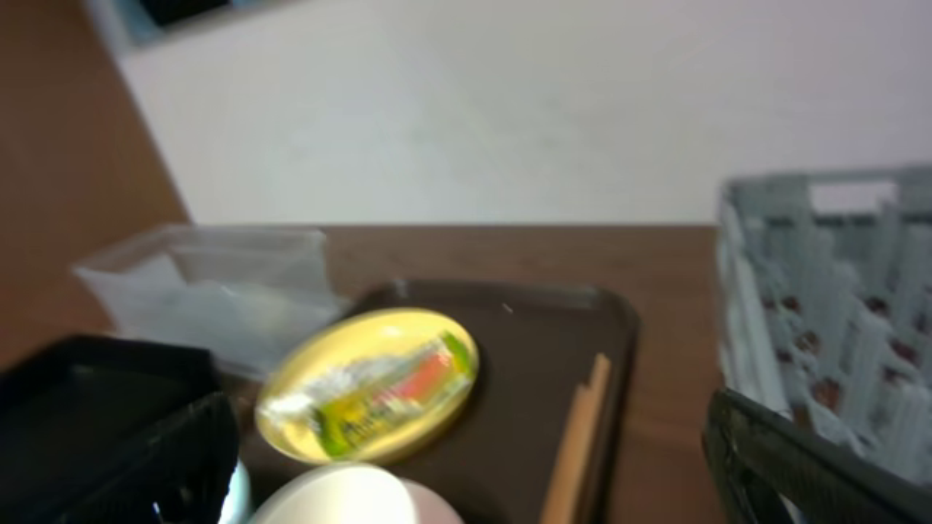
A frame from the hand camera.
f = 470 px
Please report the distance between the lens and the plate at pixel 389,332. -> approximately 46.6 cm
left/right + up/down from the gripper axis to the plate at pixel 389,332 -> left 7.3 cm, down 18.8 cm
